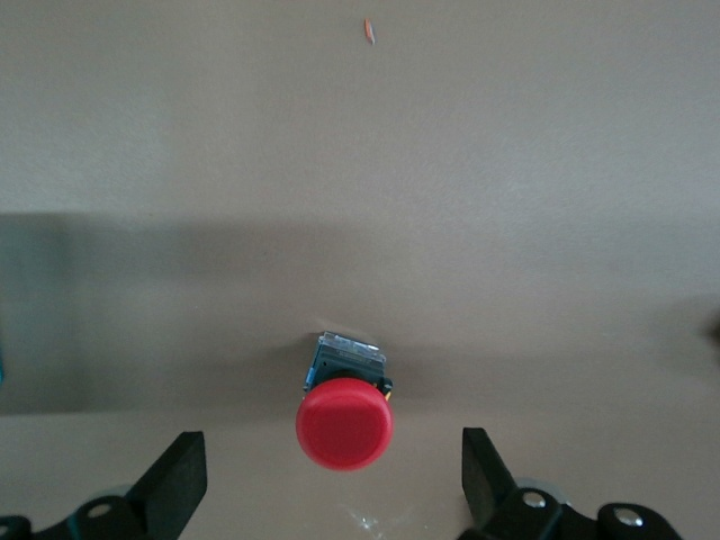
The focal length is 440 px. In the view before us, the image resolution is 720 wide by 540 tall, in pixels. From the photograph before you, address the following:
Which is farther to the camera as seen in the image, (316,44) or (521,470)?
(521,470)

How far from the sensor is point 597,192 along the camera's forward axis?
239 mm

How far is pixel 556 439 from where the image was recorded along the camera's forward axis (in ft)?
0.851

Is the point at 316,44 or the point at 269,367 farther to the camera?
the point at 269,367

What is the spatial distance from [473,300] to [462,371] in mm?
42

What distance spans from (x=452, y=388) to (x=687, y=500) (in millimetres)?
168

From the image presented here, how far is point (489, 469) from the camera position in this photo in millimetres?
120

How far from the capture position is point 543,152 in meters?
0.235

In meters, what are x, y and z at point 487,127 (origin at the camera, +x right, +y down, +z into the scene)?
(0.066, -0.078, 0.232)

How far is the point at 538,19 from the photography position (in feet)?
0.738

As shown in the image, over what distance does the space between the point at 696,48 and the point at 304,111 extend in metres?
0.211

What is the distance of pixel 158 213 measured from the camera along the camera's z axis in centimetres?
23.0

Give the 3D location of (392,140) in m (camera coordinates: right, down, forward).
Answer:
(0.015, -0.071, 0.230)

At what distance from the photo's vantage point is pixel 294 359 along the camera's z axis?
0.245 meters

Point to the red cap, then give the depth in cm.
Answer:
(343, 421), 17.3 cm

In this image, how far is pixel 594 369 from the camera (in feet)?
0.833

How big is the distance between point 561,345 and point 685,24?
0.601ft
